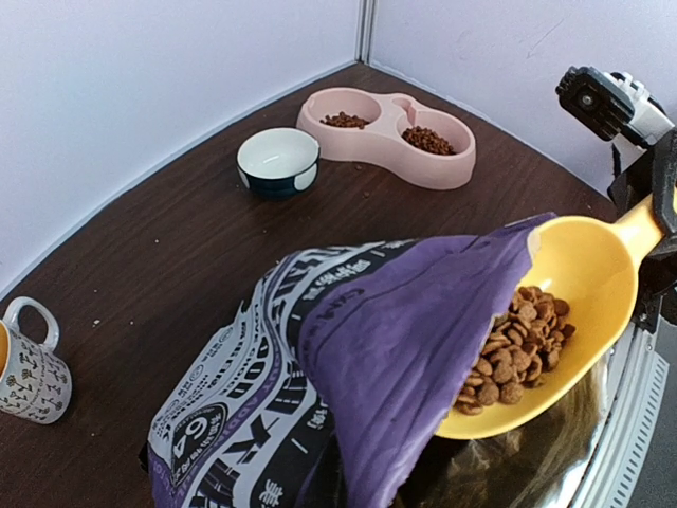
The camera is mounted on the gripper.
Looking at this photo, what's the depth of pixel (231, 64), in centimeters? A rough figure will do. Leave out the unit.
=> 54
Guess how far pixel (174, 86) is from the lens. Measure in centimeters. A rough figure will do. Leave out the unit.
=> 48
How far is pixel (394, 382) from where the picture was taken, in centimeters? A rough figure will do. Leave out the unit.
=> 7
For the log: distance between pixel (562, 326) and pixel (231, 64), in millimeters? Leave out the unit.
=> 632
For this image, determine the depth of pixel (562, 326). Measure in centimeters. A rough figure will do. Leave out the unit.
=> 13
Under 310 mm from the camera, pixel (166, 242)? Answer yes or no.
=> No.
